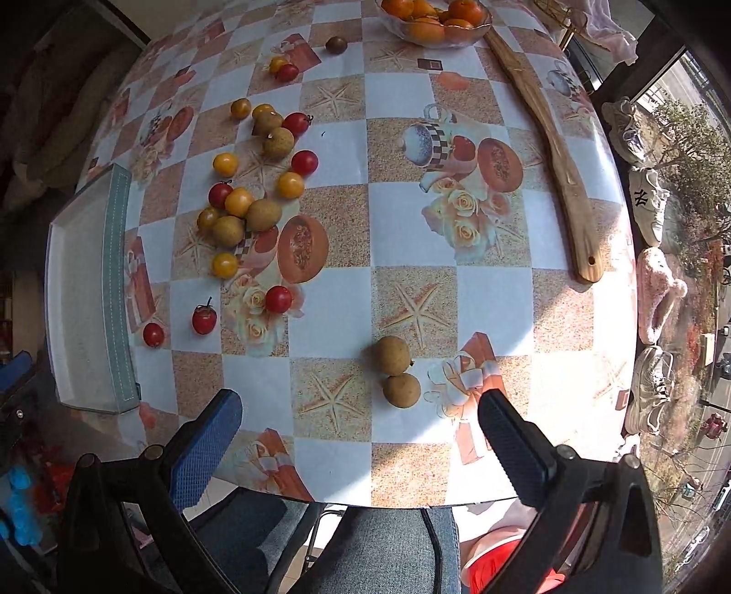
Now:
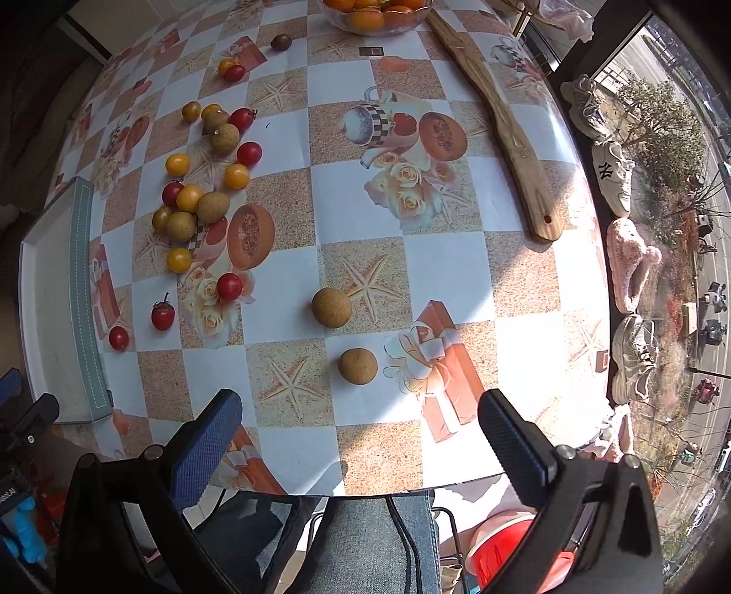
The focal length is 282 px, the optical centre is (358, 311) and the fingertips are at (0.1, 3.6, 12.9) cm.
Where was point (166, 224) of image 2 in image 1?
[212, 226]
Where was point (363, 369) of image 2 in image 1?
[408, 394]
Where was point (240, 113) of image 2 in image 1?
[295, 117]
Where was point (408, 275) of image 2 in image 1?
[458, 305]
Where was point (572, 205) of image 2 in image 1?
[615, 247]
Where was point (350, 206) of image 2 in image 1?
[407, 230]
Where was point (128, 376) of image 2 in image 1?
[160, 373]
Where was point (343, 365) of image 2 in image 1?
[390, 389]
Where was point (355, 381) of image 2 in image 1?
[398, 404]
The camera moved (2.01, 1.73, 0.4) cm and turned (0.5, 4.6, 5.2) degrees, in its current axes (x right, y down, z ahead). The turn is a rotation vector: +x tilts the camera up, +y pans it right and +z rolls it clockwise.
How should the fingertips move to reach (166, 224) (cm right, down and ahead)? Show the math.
Same point in image 1: (212, 226)
Lens distortion: too large to triangulate
Depth ~ 18.7 cm
Right of the camera ~ -16.1 cm
Down from the camera ~ -7.4 cm
From the fingertips = (right, down, depth) - fingertips = (-16.1, -7.4, 18.7) - (0.1, 3.6, 12.9) = (-16.2, -11.0, 5.8) cm
Between the fingers? no
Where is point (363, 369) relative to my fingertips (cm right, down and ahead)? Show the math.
Same point in image 1: (408, 394)
Lens distortion: too large to triangulate
Depth ~ 17.5 cm
Right of the camera = (x - centre x) * depth / focal length = (363 - 358) * 17.5 / 282 = 0.3 cm
Down from the camera = (y - centre y) * depth / focal length = (369 - 311) * 17.5 / 282 = 3.6 cm
From the fingertips = (right, down, depth) - fingertips = (0.3, 3.6, 17.5) - (0.1, 3.6, 12.9) = (0.2, 0.0, 4.6) cm
Between the fingers? no
